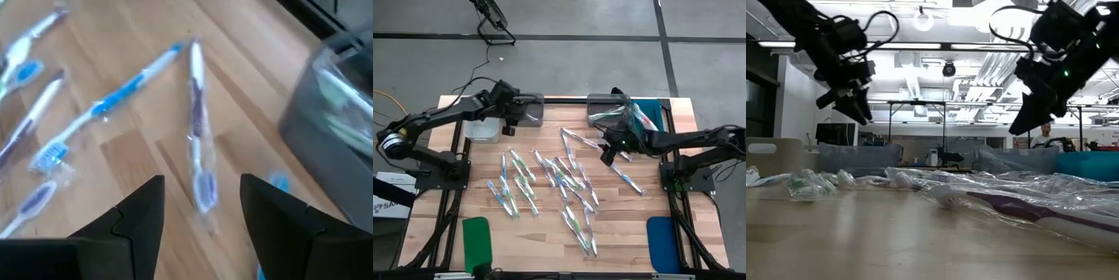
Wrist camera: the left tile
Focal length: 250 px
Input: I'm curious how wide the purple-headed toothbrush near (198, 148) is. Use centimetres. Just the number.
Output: 2
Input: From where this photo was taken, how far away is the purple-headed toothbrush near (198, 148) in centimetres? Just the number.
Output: 22
